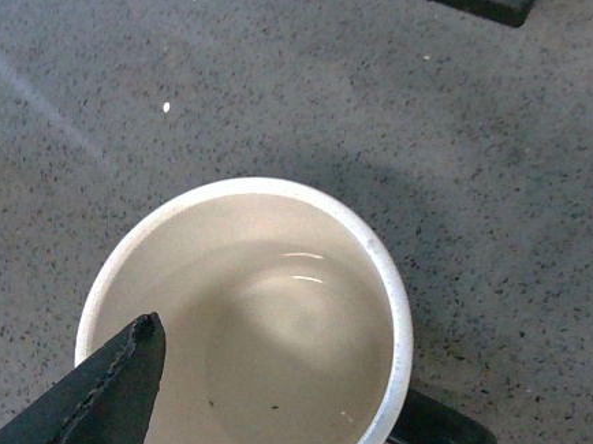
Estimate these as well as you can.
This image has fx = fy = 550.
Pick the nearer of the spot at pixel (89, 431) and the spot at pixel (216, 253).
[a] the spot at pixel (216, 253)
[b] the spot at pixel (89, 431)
[b]
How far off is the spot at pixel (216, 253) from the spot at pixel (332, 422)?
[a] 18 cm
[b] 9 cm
[b]
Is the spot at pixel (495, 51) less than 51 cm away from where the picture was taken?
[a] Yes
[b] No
[a]
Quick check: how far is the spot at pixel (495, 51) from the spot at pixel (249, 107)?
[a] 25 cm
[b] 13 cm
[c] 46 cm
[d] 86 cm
[b]
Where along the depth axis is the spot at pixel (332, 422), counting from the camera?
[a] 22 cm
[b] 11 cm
[a]
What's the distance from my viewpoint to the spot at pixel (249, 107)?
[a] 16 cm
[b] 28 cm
[b]
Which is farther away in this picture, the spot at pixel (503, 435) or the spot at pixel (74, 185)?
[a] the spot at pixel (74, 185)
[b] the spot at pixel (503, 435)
[a]
